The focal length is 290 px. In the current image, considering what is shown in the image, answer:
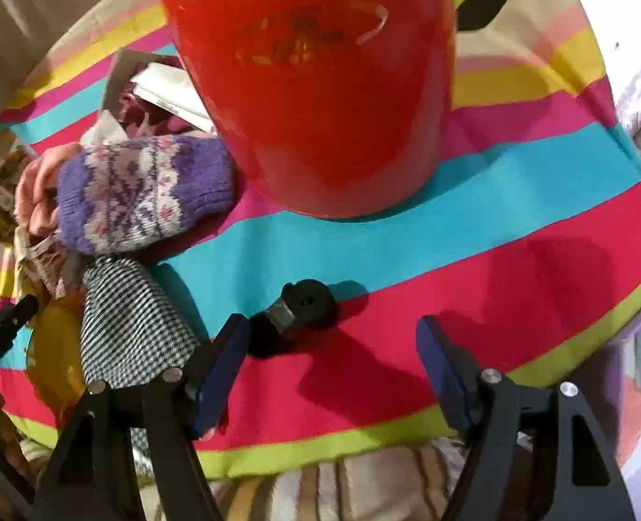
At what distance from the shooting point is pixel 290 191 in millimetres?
139

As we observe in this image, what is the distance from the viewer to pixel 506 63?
183 millimetres

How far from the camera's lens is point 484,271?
13.6 centimetres

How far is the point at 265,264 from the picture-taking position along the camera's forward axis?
164mm

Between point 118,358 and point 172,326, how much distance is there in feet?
0.15

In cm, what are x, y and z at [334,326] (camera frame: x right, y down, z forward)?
(0.7, 3.4, 14.5)

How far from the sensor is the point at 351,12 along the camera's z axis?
5.8 centimetres

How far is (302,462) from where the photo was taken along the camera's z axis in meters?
0.12

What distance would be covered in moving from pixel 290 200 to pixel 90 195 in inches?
5.07

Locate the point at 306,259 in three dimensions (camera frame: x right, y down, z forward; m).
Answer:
(-0.008, -0.001, 0.160)

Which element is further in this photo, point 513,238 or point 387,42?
point 513,238

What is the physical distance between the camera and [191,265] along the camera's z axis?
0.575 feet

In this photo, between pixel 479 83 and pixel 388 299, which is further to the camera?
pixel 479 83

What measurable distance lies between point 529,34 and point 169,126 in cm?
36.5

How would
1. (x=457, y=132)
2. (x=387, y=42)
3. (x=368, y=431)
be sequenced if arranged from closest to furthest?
(x=387, y=42)
(x=368, y=431)
(x=457, y=132)

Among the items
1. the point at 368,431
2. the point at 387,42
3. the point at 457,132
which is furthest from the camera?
the point at 457,132

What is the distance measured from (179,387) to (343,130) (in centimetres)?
10.3

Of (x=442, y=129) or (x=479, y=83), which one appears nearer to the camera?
(x=442, y=129)

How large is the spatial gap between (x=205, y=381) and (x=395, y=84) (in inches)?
4.53

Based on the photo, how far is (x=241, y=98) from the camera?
8.9 centimetres

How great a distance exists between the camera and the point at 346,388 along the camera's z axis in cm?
13.3

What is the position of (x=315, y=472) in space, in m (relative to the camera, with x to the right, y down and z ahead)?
(-0.004, 0.104, 0.113)
